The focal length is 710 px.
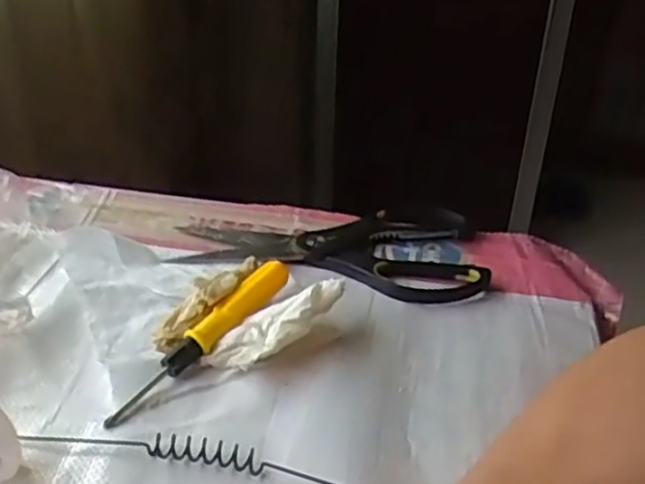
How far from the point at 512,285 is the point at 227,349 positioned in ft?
0.68

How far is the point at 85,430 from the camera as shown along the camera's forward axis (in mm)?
369

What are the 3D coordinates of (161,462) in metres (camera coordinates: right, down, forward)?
(-0.079, 0.108, 0.346)

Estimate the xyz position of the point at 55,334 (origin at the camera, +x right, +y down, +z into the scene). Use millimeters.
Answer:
(-162, 56, 426)

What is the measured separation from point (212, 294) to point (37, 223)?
0.21 m

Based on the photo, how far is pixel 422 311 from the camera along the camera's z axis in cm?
46.1

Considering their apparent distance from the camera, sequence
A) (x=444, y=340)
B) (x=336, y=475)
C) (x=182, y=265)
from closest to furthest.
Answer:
(x=336, y=475), (x=444, y=340), (x=182, y=265)

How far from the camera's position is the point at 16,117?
4.105 ft

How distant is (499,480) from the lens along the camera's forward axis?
0.27 meters

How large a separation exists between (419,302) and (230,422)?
155 mm

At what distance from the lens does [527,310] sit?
1.539 feet

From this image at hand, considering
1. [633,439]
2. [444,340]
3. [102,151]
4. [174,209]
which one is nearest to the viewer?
[633,439]

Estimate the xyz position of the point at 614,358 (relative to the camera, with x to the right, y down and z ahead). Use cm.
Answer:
(13.4, 5.4, 33.1)

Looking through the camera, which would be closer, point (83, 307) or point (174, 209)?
point (83, 307)

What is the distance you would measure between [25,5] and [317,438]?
3.359ft

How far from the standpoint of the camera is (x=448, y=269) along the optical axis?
0.49 m

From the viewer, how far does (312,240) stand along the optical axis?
0.51 meters

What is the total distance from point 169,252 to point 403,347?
0.19 metres

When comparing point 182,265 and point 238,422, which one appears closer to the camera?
point 238,422

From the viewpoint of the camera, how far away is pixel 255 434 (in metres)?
0.36

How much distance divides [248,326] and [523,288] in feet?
0.65

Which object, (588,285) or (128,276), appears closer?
(128,276)

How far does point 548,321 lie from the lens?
457 mm
